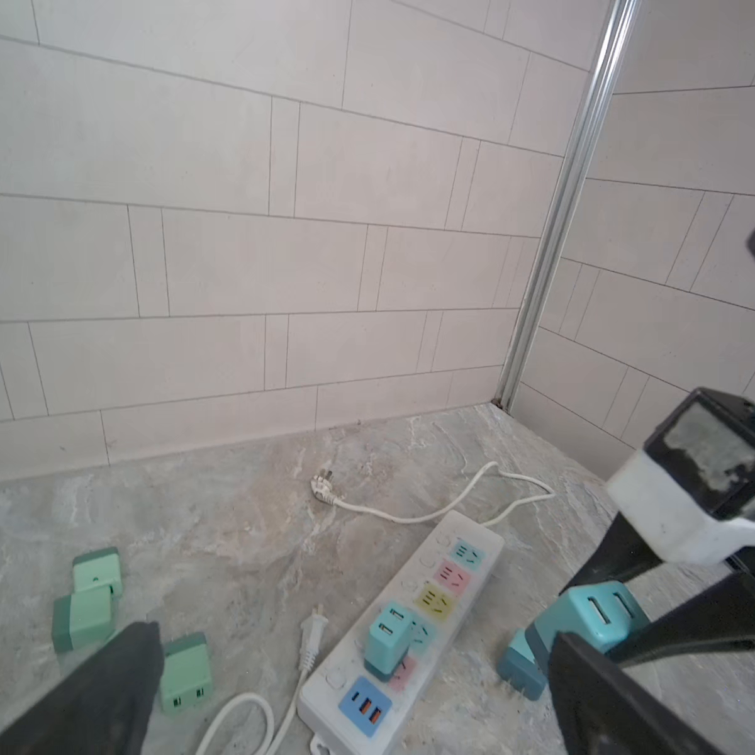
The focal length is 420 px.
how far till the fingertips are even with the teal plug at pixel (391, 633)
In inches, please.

roughly 6.5 in

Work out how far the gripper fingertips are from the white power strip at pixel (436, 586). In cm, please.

roughly 38.2 cm

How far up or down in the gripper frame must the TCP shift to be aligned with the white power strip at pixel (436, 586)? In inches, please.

11.0 in down

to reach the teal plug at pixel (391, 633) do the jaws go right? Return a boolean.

true

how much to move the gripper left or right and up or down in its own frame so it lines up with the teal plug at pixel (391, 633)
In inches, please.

1.0 in right, then 9.2 in down

